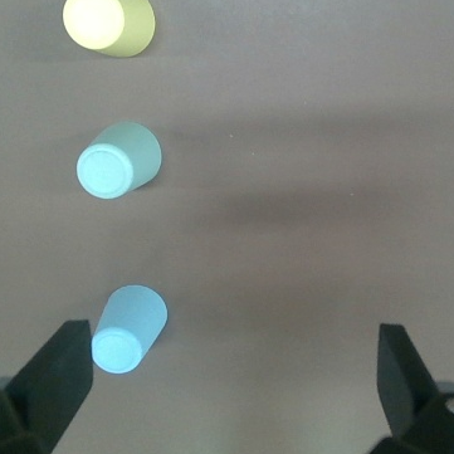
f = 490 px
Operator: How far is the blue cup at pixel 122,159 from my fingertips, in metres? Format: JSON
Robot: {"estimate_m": 0.342}
